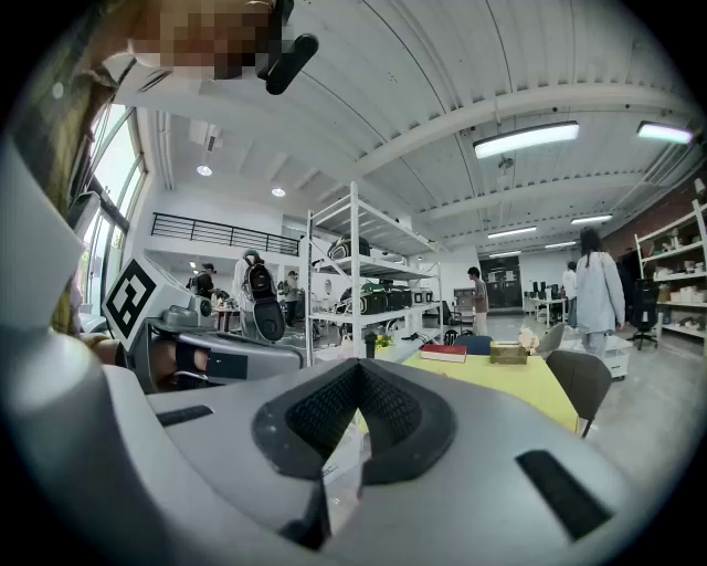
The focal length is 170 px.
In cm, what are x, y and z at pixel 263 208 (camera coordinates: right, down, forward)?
(-410.0, -305.5, 639.7)

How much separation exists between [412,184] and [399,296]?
1.984 m

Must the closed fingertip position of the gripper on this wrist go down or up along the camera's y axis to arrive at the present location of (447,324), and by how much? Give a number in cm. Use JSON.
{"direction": "down", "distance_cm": 114.0}

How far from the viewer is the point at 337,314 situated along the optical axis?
1.329m

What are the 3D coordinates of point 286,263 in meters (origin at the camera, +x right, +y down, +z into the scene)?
(-3.190, -0.664, 7.150)

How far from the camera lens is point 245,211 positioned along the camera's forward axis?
229.90 inches

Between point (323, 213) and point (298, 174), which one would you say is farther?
point (298, 174)

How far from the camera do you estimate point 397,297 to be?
5.145 ft

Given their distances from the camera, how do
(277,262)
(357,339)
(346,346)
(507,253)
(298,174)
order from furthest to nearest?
(277,262), (507,253), (298,174), (346,346), (357,339)

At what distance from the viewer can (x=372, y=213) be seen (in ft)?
4.289

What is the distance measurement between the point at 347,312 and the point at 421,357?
0.634m

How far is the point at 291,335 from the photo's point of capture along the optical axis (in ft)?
12.140

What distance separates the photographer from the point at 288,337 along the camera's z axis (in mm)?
3539

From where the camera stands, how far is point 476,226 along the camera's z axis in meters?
3.891

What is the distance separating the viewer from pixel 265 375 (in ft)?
0.378

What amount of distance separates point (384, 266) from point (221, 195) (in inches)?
285.59

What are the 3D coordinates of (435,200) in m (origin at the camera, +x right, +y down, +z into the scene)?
(1.523, -1.513, 2.899)

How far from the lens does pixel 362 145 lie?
170.9 centimetres

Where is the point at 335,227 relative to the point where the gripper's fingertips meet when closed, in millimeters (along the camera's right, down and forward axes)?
(-216, -568, 1517)

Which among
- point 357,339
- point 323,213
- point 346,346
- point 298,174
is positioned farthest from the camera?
point 298,174

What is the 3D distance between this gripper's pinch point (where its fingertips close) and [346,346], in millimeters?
1213

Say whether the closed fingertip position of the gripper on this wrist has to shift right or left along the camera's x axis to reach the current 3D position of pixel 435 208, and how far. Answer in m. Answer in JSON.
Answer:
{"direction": "right", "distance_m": 1.644}

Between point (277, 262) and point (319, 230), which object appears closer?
point (319, 230)

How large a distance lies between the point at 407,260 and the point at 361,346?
6.708 feet

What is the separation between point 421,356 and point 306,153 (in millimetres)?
2211

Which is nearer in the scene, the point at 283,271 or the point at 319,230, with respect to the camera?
the point at 319,230

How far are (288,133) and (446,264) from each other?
20.466ft
